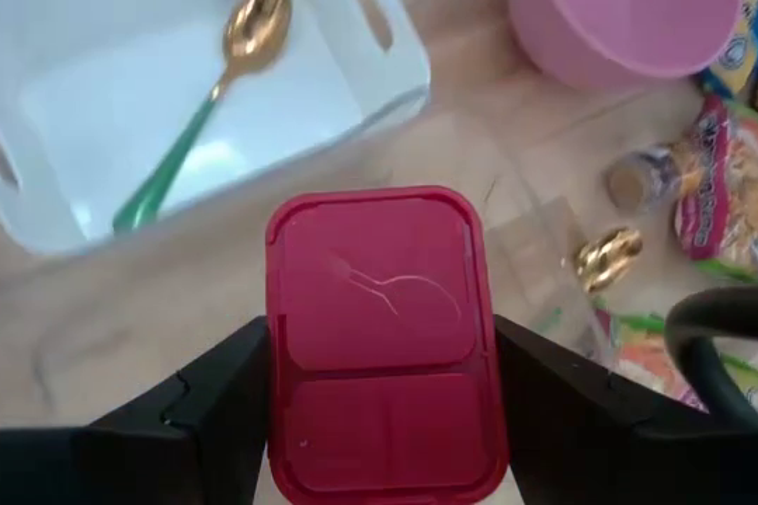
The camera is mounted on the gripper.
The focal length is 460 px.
Straight-line range from the fingertips to the red food container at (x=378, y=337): 22 mm.
